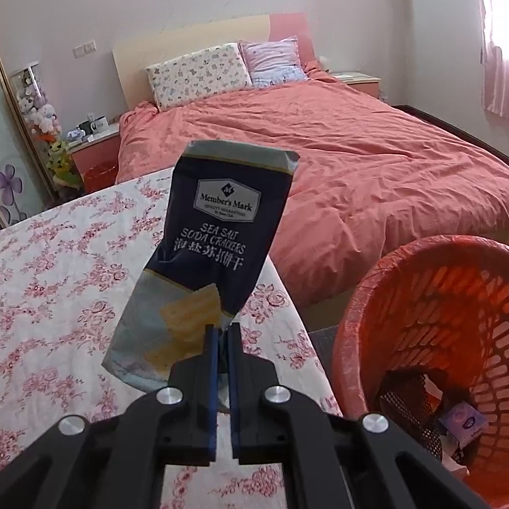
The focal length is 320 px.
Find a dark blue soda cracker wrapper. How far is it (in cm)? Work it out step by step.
Location: (229, 189)
Edge pixels: (156, 248), (255, 285)
Span in the image = sqrt((255 - 156)^2 + (285 - 248)^2) = 106 px
Actual span: about 4.6 cm
Distance = focal length * actual span / span in the image = 320 * 4.6 / 106 = 13.9 cm
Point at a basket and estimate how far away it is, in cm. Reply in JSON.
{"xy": [473, 309], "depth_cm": 28.8}
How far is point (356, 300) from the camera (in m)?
0.247
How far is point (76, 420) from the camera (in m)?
0.065
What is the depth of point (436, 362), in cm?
36.3
